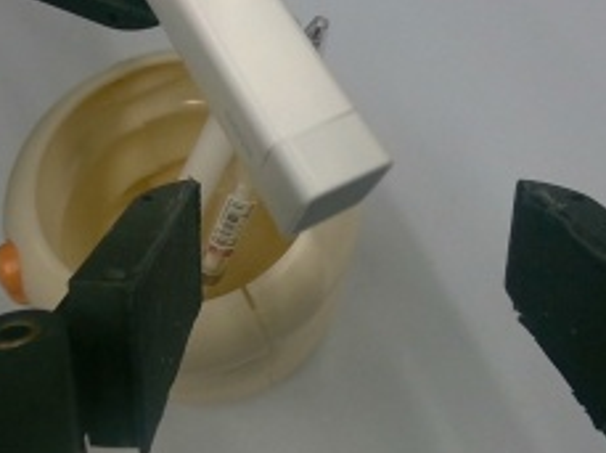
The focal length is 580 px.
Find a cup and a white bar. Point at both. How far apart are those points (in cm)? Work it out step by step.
Cup: at (284, 319), depth: about 15.2 cm
White bar: at (239, 51), depth: about 10.4 cm
Offset in the image plane: about 6.0 cm
Depth offset = 15.2 - 10.4 = 4.8 cm
Distance = sqrt(offset in the image plane^2 + depth offset^2) = sqrt(6.0^2 + 4.8^2) = 7.7 cm
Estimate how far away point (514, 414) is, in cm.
22.7
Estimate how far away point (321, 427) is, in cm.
22.3
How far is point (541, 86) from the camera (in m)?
0.301
